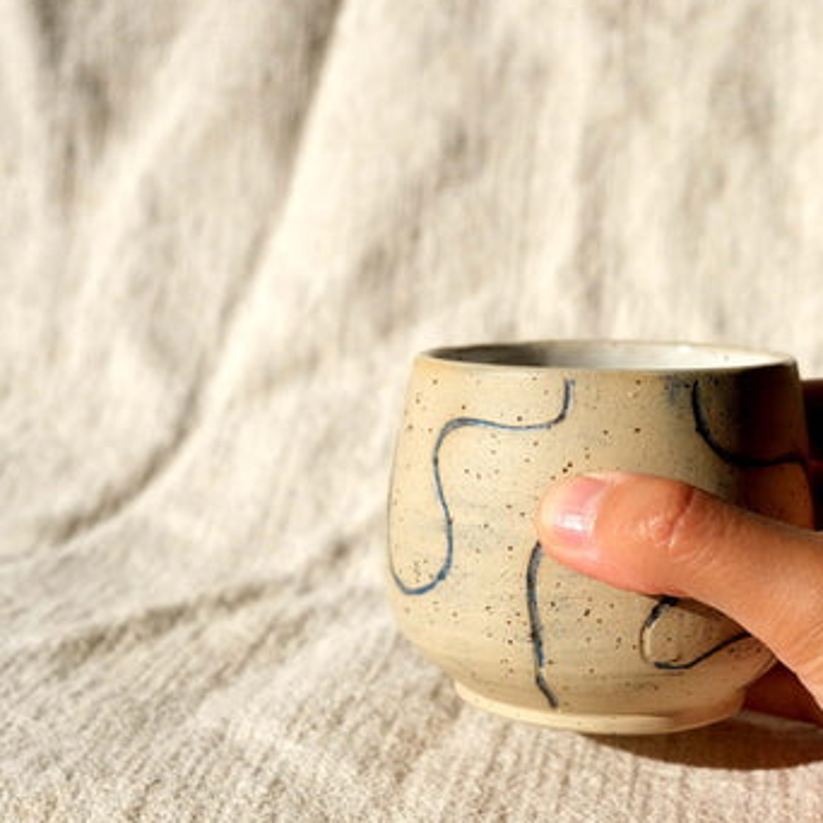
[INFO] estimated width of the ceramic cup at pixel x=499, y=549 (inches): 3.4
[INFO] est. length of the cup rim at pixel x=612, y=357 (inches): 3.3
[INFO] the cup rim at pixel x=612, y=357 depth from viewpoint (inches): 19.8
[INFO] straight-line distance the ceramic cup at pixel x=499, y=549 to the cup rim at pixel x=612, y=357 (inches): 3.4
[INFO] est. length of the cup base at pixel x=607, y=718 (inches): 2.3
